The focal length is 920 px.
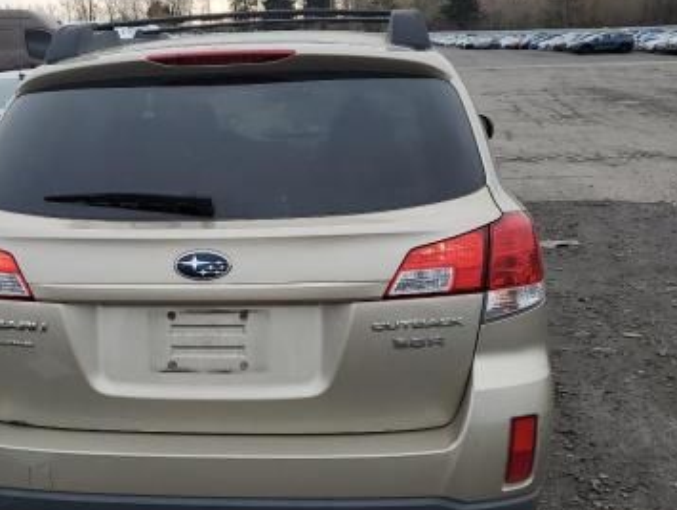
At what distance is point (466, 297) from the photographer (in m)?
2.45

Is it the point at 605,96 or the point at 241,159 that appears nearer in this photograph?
the point at 241,159

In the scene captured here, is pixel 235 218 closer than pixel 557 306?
Yes

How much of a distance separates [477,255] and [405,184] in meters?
0.29

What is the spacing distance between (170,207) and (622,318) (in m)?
4.18

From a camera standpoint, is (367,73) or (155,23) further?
(155,23)

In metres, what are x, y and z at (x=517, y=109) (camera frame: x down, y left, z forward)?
(-3.10, -3.83, 20.51)

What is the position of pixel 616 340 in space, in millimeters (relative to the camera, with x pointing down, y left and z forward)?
(514, -1635, 5554)

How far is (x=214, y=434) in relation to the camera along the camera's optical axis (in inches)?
96.0

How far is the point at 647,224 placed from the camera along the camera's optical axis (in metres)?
8.91

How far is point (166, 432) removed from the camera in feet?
8.03

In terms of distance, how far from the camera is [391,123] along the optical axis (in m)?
2.70

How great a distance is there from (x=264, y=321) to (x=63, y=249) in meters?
0.58

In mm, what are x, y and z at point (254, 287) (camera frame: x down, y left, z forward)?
(84, 217, 2356)

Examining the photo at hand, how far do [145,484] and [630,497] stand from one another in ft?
7.00

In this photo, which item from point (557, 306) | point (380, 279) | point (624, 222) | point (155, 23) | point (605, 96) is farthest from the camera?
point (605, 96)

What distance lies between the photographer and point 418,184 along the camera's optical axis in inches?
102

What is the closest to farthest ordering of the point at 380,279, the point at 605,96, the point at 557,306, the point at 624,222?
the point at 380,279 < the point at 557,306 < the point at 624,222 < the point at 605,96

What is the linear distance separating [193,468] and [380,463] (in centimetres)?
50

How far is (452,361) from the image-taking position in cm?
245

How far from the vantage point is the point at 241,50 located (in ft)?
9.14

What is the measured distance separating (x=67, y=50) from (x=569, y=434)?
8.97ft

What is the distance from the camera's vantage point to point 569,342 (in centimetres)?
551
